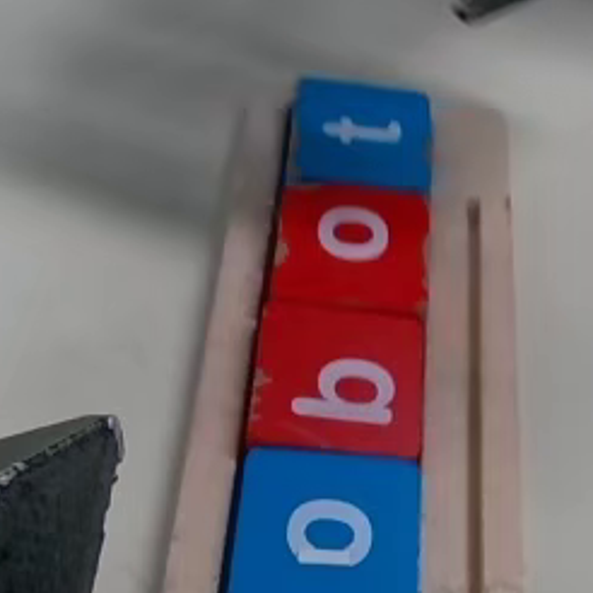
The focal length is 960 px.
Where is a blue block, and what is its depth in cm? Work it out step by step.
Pixel: (324, 548)
Endpoints: (235, 530), (417, 546)
Apparent size = sqrt((417 - 235)^2 + (546 - 530)^2) = 183 px
True size: about 3.0 cm
Depth = focal length * true size / apparent size = 960 * 3.0 / 183 = 15.7 cm
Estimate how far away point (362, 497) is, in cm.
16.1
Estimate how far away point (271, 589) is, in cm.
15.1
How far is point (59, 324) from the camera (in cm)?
18.3
